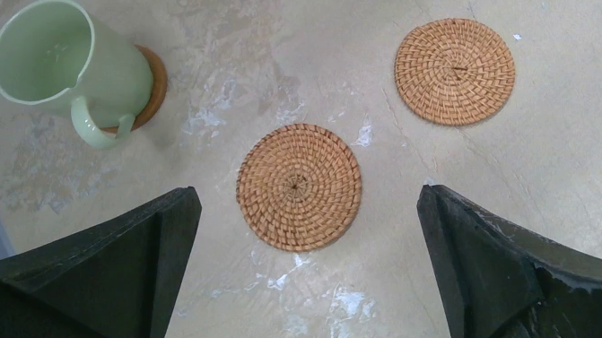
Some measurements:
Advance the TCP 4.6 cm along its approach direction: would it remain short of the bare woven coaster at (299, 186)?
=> yes
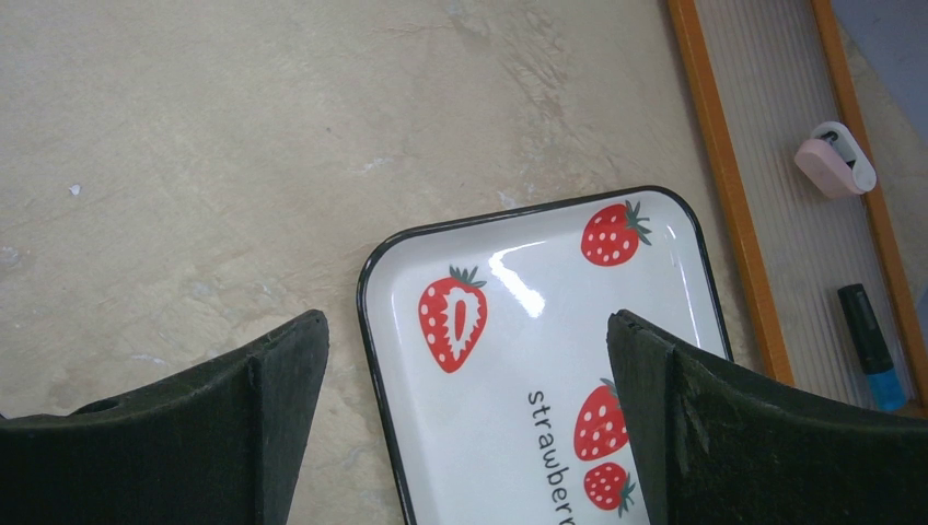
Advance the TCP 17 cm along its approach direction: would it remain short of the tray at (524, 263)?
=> no
